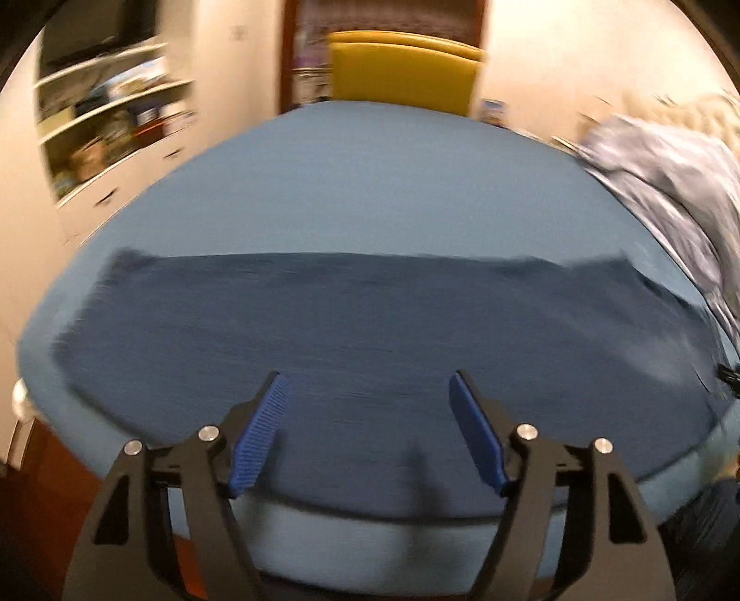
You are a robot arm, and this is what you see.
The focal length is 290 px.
[request] ok so the spot at x=408, y=113 and the spot at x=513, y=100, which one is further away from the camera in this shot
[reply] the spot at x=513, y=100
[request] What's the camera's distance to the spot at x=184, y=96? Roughly is fine.
[reply] 107 centimeters
[request] Compute the norm of the vector from the spot at x=261, y=224 to the spot at x=513, y=100. Roughly is fine.
[reply] 247 centimeters
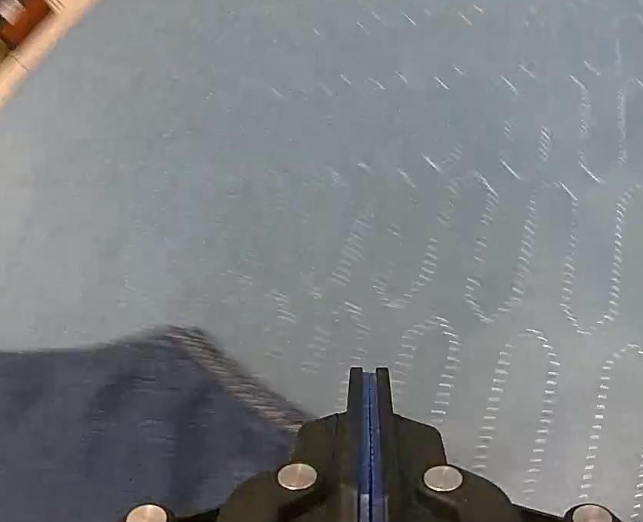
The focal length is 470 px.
[request] ok so the spot at x=131, y=297 and the spot at x=615, y=407, which one is further away from the camera in this shot
[reply] the spot at x=131, y=297
[request] What's the camera's distance to the spot at x=488, y=8? Roughly is fine.
[reply] 26 centimeters
[request] Compute the norm of the vector from the spot at x=131, y=297 to the spot at x=615, y=407. Roughly is fine.
[reply] 24 centimeters
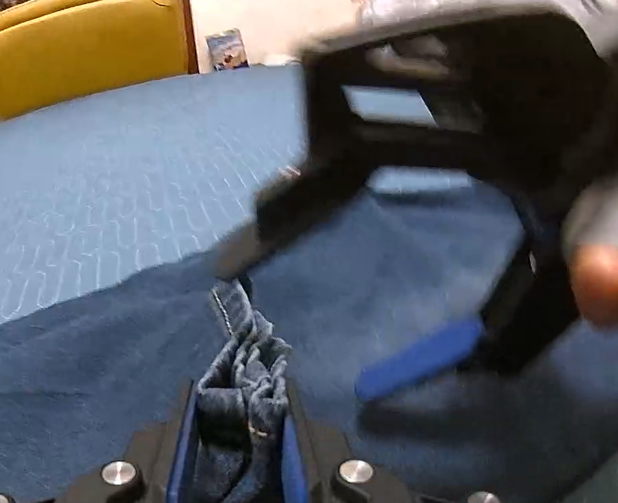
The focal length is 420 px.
[request] ok so the spot at x=584, y=421 and the spot at x=370, y=293, which one is further away from the camera in this shot
[reply] the spot at x=370, y=293
[request] What's the camera's distance to the spot at x=412, y=196? Roughly is fine.
[reply] 35 centimeters
[request] Compute the norm of the vector from the spot at x=362, y=334 to the spot at x=370, y=293. Roughly is fine.
[reply] 4 centimeters
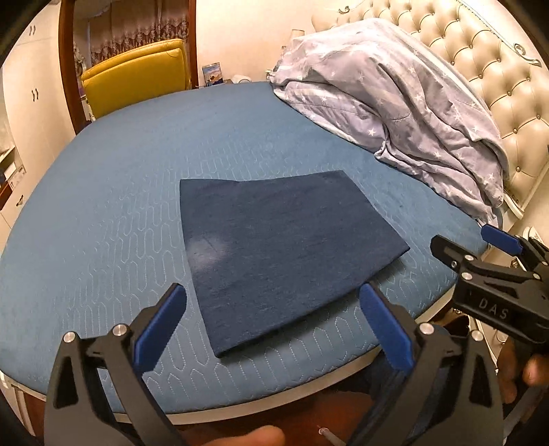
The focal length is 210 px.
[request] ok so the spot at x=168, y=200 and the spot at x=199, y=318, which one is further away from the camera in this shot
[reply] the spot at x=168, y=200
[request] What's the camera's distance to the spot at x=228, y=166? Roughly is fine.
[reply] 48 centimeters
[request] Compute the norm of the vector from the spot at x=106, y=189 to the spot at x=337, y=49. Roughly is fine.
[reply] 89 centimeters
